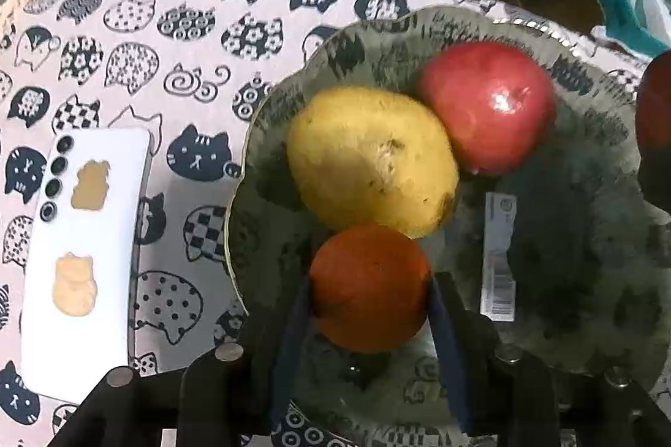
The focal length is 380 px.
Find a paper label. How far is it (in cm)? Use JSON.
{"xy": [499, 206], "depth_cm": 21.2}
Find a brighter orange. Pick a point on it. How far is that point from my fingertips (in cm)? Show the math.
Where the fingertips would meet: at (365, 282), depth ≈ 13.1 cm
Brighter orange: at (369, 275), depth ≈ 11.1 cm
Ahead = object depth - fingertip depth = 11.1 - 13.1 = -2.0 cm
Right of the fingertips ≈ 0.1 cm
Down from the fingertips ≈ -0.7 cm
Total distance = √(ahead² + right² + down²) = √((-2.0)² + 0.1² + (-0.7)²) = 2.1 cm
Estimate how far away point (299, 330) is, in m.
0.097
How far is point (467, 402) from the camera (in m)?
0.064
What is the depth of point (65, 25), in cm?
20.0
